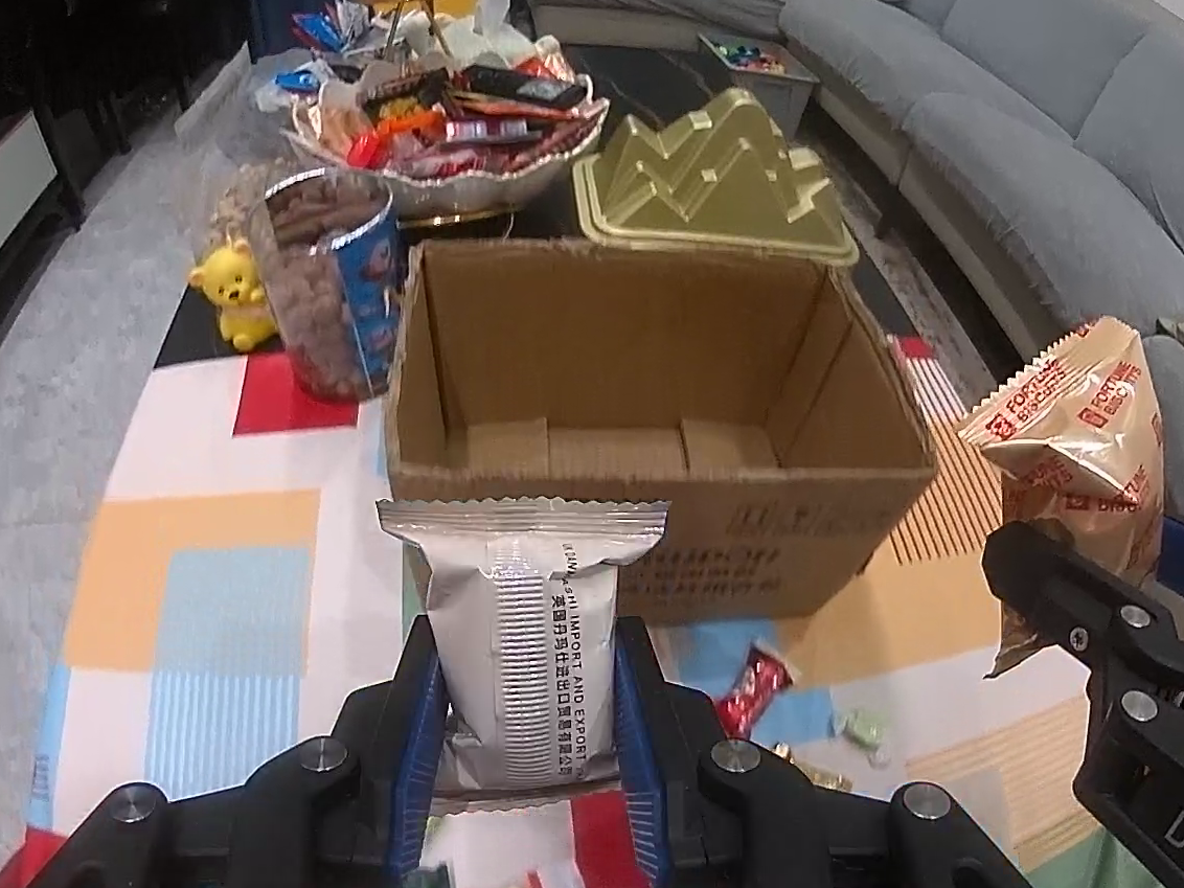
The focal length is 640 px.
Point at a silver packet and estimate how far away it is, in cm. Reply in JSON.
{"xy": [525, 599], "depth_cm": 9.9}
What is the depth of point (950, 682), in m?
0.33
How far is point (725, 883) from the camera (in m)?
0.06
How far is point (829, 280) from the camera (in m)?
0.32
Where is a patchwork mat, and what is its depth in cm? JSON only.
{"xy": [201, 578], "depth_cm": 37.0}
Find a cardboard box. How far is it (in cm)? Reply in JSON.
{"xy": [656, 380], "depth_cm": 39.3}
